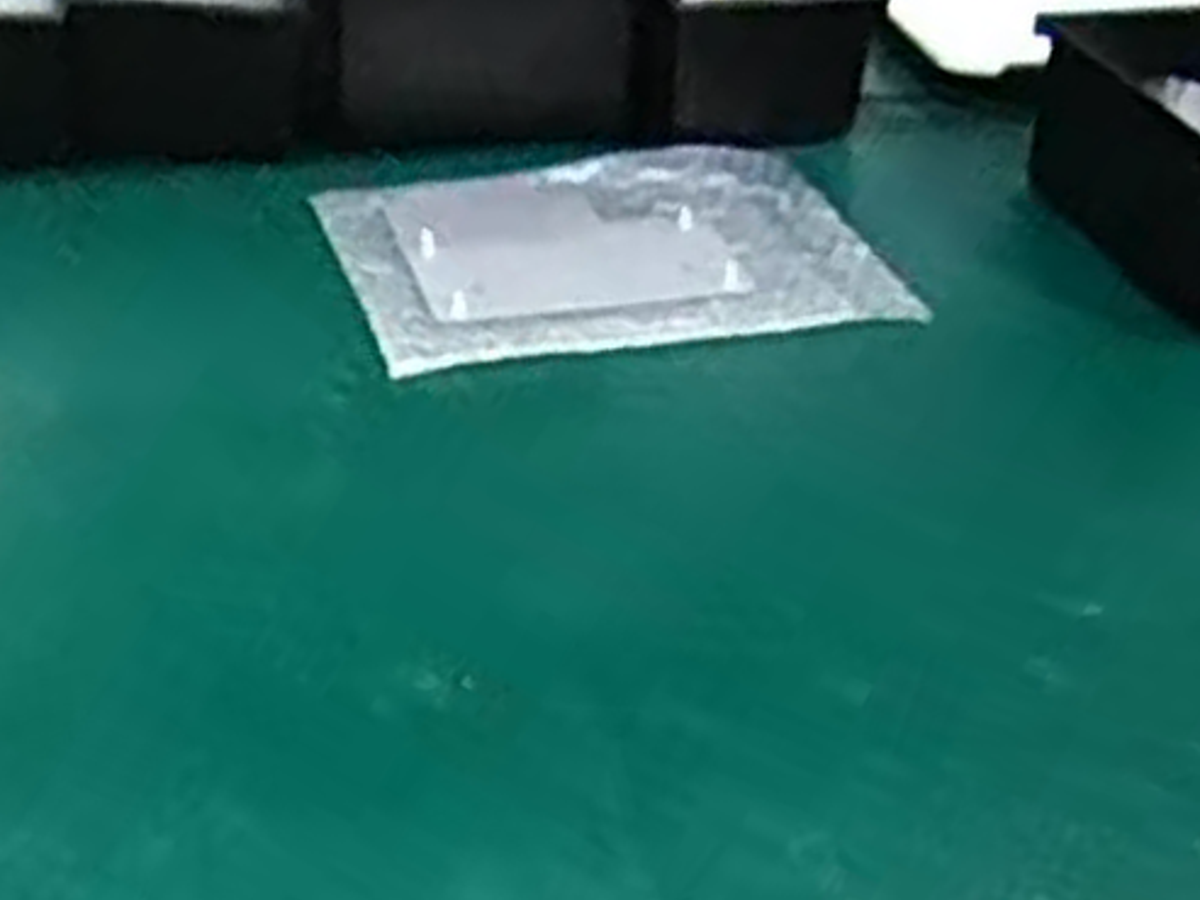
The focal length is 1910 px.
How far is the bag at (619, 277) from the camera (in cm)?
81.0
